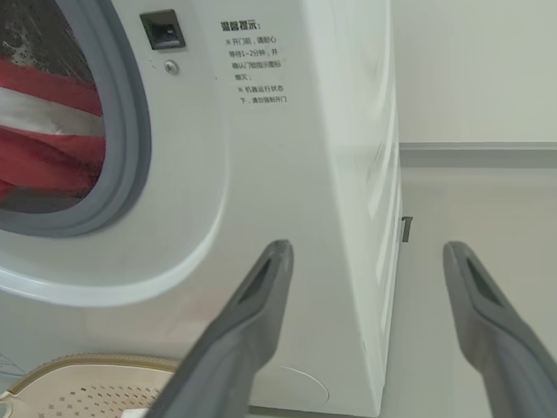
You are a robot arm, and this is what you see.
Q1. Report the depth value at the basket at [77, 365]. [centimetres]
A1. Around 46.0cm

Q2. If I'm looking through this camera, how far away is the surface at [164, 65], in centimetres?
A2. Around 25.9cm

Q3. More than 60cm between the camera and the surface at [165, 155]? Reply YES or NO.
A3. NO

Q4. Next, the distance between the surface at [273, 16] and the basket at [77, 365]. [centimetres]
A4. Around 43.4cm

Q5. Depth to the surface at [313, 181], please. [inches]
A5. Around 10.0in

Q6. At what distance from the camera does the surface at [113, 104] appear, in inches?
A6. Around 11.2in

